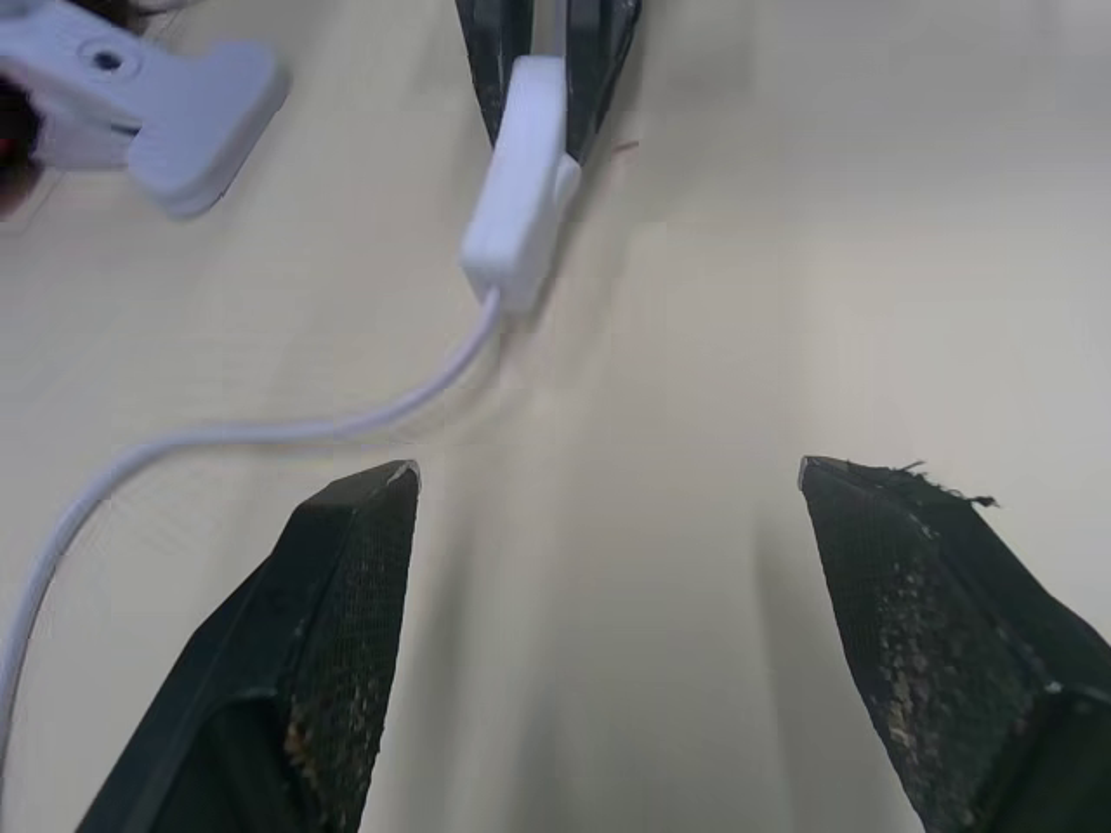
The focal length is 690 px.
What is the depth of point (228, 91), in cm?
23.8
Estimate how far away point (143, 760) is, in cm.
5.6
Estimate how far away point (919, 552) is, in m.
0.072
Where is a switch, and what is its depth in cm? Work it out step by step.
Location: (518, 183)
Edges: (487, 172), (572, 197)
Apparent size = √((572 − 487)² + (197 − 172)²) = 89 px
Actual size ≈ 2.1 cm
Depth = focal length × actual size ÷ apparent size = 690 × 2.1 ÷ 89 = 16.3 cm
